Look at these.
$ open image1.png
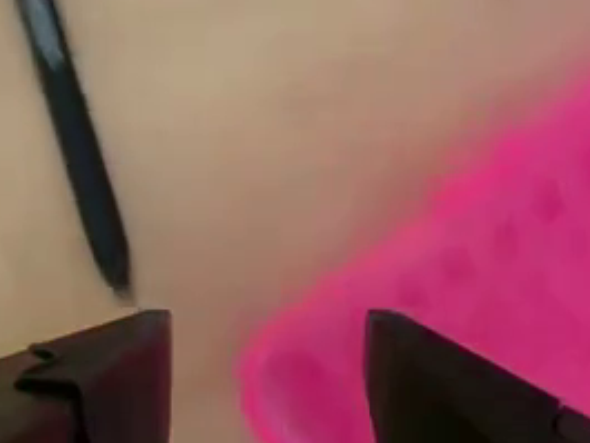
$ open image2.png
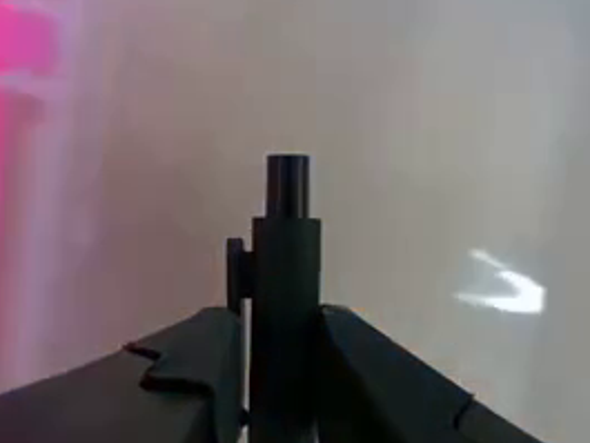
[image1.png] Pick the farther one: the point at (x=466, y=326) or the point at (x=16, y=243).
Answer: point at (x=466, y=326)
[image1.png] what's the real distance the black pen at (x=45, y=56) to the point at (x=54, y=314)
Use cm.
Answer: 6.7
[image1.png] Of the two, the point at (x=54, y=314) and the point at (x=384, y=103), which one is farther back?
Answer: point at (x=384, y=103)
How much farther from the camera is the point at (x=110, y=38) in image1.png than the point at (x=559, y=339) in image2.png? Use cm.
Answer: 4.2
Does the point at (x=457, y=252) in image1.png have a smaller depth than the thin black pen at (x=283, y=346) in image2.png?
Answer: No
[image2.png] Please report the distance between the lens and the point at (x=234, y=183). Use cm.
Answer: 12.2
